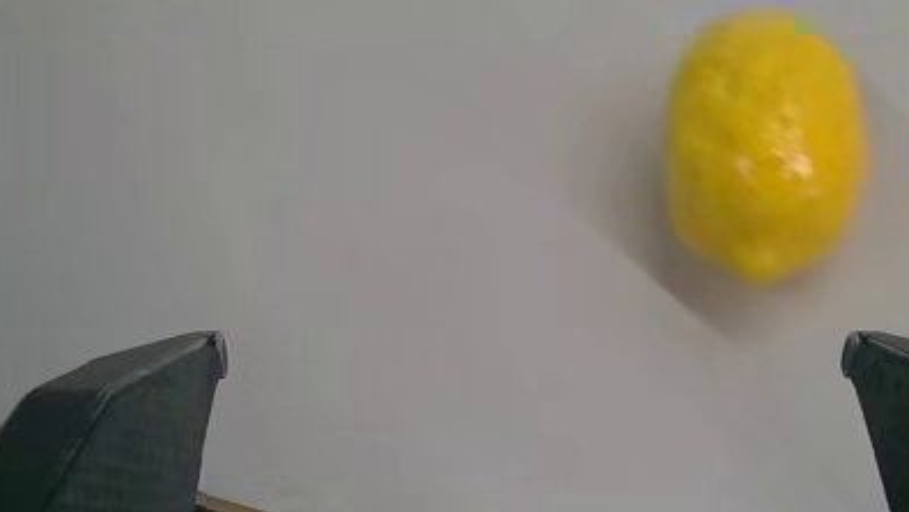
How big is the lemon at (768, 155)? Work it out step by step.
True span: about 7.0 cm
Edge pixels: (768, 10), (768, 283)
Span in the image = 283 - 10 = 273 px
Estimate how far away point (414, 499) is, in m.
0.243
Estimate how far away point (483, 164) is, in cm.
28.2
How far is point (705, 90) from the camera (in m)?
0.221
